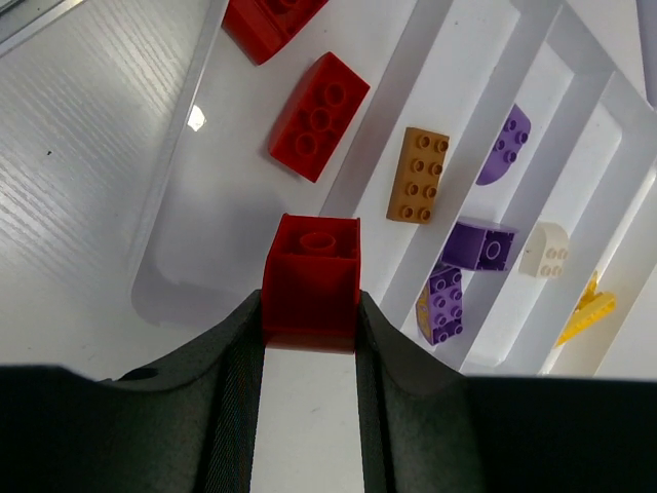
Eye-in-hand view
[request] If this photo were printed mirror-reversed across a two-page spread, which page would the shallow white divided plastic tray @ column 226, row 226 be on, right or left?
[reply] right
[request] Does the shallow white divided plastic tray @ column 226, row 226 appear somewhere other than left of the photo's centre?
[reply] no
